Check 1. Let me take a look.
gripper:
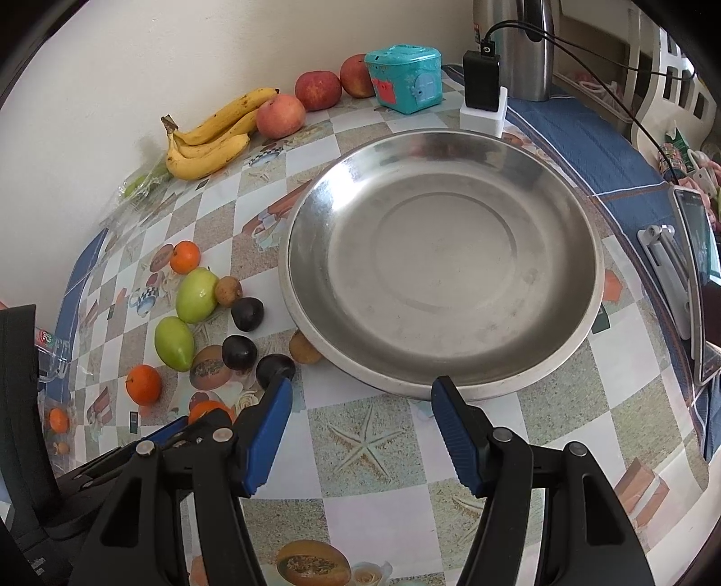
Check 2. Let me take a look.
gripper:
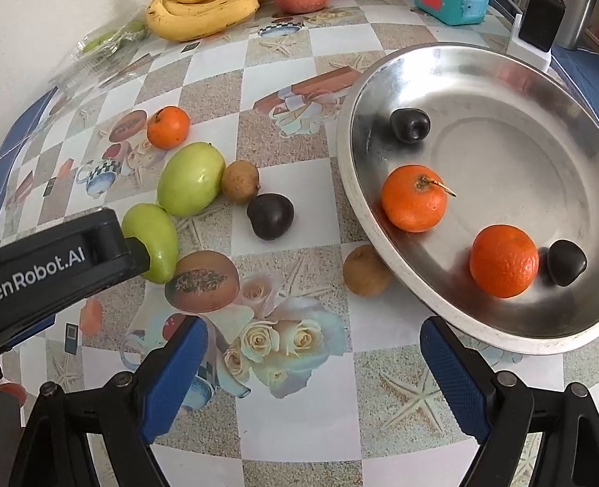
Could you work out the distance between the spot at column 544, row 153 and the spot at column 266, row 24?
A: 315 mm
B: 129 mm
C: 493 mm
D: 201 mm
A

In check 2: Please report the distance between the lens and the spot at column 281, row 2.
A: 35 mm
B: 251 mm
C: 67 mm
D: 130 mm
B

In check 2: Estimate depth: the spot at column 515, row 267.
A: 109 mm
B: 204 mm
A

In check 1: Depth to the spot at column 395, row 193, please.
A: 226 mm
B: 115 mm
A

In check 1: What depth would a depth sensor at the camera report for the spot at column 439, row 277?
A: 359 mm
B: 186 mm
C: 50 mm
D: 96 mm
B

